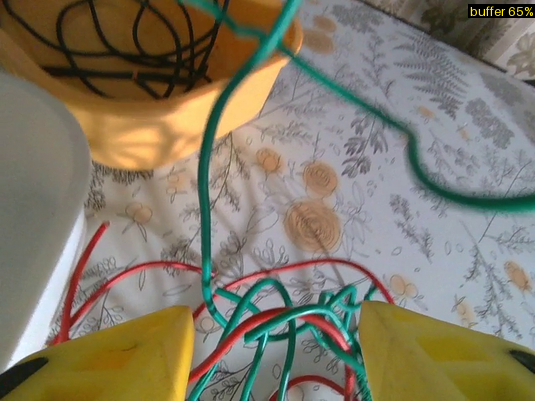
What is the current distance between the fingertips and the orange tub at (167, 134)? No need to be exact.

approximately 11 centimetres

